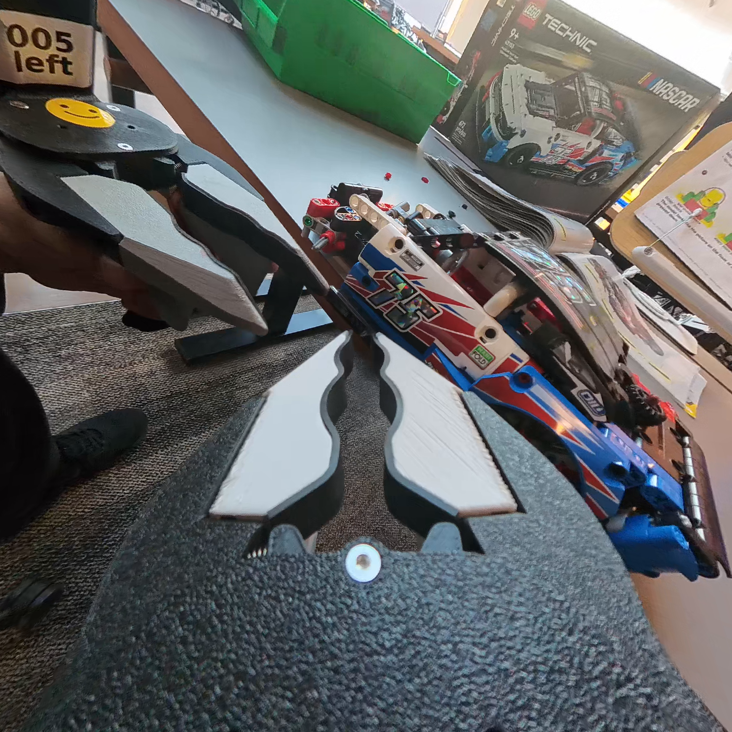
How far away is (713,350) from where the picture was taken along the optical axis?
1513mm

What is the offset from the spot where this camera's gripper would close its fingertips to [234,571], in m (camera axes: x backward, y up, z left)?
(0.103, -0.048, 0.021)

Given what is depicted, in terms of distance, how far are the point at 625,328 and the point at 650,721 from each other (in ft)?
1.691

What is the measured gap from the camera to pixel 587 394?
0.123 metres

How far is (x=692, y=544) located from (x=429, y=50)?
3.078 metres

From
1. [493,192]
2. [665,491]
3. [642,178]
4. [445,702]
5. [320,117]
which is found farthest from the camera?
[642,178]

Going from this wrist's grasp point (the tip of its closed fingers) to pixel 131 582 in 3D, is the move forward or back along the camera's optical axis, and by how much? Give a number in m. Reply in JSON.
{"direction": "back", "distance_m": 0.100}

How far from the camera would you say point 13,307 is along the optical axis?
72.9 centimetres

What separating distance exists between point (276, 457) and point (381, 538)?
836 millimetres

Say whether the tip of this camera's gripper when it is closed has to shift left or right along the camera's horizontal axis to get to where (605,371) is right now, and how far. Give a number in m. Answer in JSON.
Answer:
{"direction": "right", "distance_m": 0.100}

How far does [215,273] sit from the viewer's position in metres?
0.128

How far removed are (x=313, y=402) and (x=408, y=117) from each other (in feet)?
1.937

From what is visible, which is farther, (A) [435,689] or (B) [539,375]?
(B) [539,375]

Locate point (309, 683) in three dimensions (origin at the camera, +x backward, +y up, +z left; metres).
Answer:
(-0.040, -0.041, 0.007)

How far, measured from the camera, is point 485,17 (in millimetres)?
620

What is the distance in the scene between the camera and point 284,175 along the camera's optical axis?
248mm

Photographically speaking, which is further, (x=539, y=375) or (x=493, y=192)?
(x=493, y=192)

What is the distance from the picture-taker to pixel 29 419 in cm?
40.9

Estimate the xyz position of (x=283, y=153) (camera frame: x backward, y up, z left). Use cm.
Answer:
(-27.2, 18.8, 7.3)

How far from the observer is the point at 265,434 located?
0.081 m

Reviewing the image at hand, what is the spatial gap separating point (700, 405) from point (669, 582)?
1.119ft

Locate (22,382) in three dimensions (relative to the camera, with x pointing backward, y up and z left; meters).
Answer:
(-0.388, -0.020, 0.434)

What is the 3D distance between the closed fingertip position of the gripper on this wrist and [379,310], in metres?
0.018

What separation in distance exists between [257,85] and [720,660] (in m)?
0.583

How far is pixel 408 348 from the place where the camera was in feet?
0.509

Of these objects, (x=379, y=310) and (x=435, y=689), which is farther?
(x=379, y=310)

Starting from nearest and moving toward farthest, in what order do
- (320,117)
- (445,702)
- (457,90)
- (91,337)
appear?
(445,702) → (320,117) → (457,90) → (91,337)
